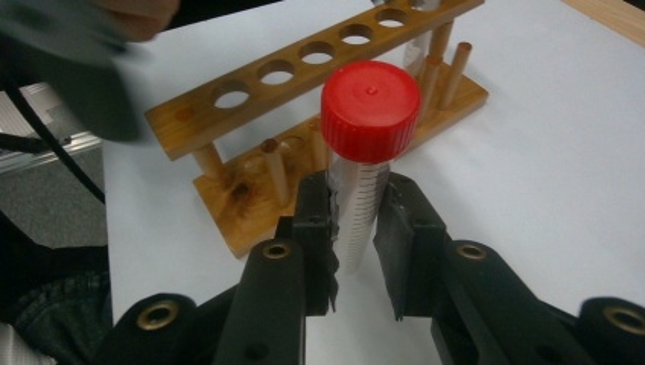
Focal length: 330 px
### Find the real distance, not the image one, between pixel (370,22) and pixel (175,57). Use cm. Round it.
23

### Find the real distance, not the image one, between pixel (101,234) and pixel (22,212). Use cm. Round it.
29

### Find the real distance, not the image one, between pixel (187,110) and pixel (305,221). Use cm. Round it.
13

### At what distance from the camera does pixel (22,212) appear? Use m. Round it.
1.04

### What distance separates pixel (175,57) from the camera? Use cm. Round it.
35

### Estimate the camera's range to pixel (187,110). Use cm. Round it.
18

